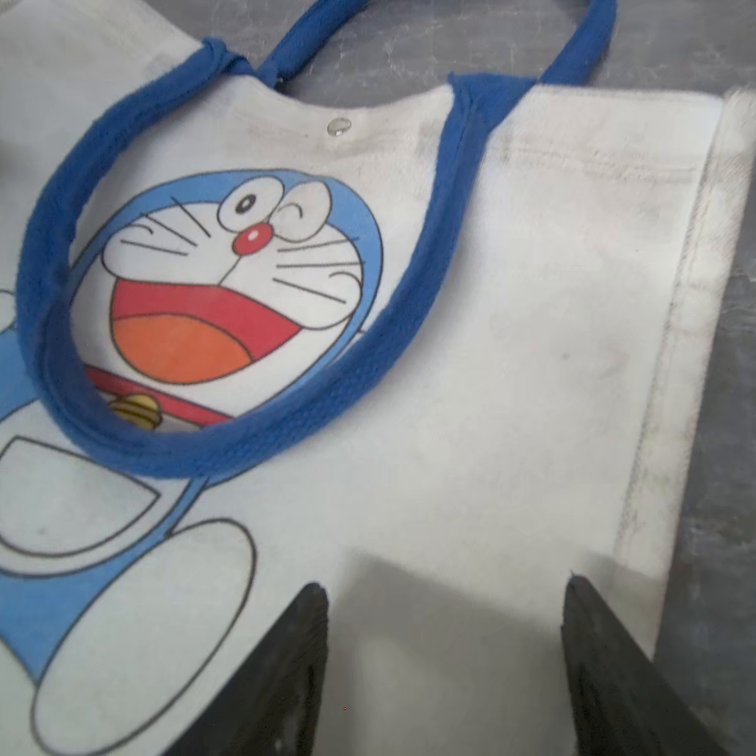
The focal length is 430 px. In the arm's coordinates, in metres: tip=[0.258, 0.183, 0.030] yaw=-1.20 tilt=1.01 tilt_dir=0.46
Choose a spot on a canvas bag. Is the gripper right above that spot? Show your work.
Canvas bag: pixel (443, 508)
Where the gripper would land: (448, 614)
Error right in the image ≈ 0.000 m
Error up in the image ≈ 0.024 m
Image right, in the arm's axes = (cos(yaw), sin(yaw)) = (cos(-1.20), sin(-1.20)) = (0.362, -0.932)
Image up, in the arm's axes = (-sin(yaw), cos(yaw)) = (0.932, 0.362)
Move = error right × image right + error up × image up = 0.000 × (0.362, -0.932) + 0.024 × (0.932, 0.362) = (0.022, 0.009) m
Target = tip + move = (0.258, 0.183) + (0.022, 0.009) = (0.280, 0.192) m
Length of the move = √(0.022² + 0.009²) = 0.024 m
Lined up (within 0.02 m)? 0.024 ≥ 0.02, so no
